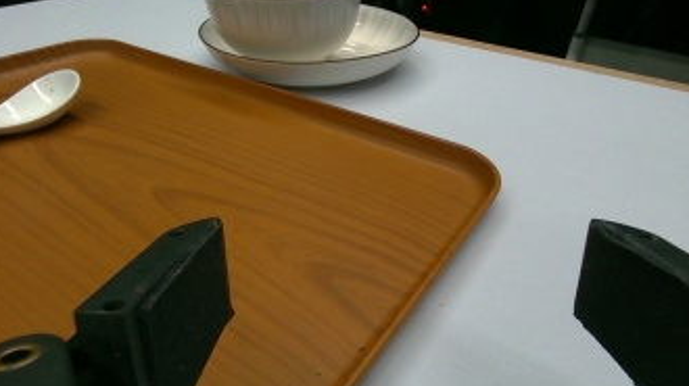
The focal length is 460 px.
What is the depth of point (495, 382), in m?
0.157
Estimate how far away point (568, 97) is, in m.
0.350
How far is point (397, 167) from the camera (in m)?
0.254
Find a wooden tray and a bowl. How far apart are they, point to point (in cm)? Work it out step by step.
Wooden tray: at (349, 199), depth: about 23.2 cm
Bowl: at (280, 15), depth: about 29.7 cm
Offset in the image plane: about 13.3 cm
Depth offset = 29.7 - 23.2 = 6.5 cm
Straight-line distance = sqrt(offset in the image plane^2 + depth offset^2) = sqrt(13.3^2 + 6.5^2) = 14.8 cm
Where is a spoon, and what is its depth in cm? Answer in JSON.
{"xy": [36, 105], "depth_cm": 28.5}
